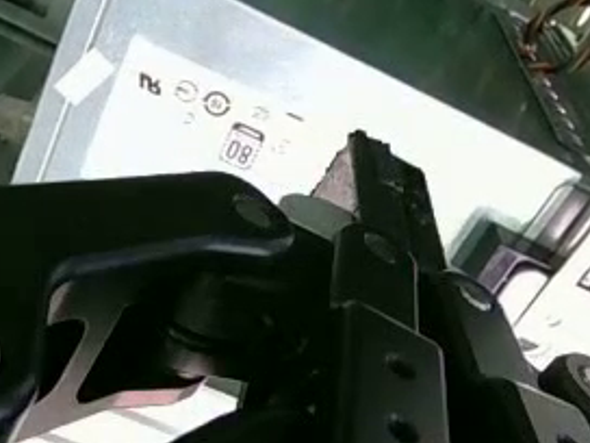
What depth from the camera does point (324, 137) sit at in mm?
220

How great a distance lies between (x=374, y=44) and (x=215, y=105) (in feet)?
0.147

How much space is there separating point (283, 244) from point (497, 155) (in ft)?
0.397

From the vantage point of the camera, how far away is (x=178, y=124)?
220 mm

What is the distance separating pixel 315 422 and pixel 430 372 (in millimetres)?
15

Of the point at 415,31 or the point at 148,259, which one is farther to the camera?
the point at 415,31

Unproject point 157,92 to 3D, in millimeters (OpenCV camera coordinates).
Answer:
(-34, -32, 216)

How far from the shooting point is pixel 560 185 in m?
0.222

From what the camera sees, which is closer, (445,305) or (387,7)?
(445,305)

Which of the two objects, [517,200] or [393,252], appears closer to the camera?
[393,252]

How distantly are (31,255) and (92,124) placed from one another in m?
0.137

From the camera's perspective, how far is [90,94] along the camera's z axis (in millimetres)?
217

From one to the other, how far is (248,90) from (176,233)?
11.5 cm

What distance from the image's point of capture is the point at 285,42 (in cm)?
20.8

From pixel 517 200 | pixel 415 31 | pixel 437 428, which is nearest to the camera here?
pixel 437 428

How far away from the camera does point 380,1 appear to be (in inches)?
10.52

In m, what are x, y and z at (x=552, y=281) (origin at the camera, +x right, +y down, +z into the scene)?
(0.067, 0.016, 0.223)

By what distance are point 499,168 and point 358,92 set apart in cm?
4.2

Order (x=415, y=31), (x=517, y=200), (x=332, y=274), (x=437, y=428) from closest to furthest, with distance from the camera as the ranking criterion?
(x=437, y=428), (x=332, y=274), (x=517, y=200), (x=415, y=31)

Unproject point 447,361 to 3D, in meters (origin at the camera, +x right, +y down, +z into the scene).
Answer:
(0.020, 0.018, 0.112)

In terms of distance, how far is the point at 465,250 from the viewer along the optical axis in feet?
0.763

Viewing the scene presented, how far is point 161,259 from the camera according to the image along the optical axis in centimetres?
10.1

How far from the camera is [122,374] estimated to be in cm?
11.0
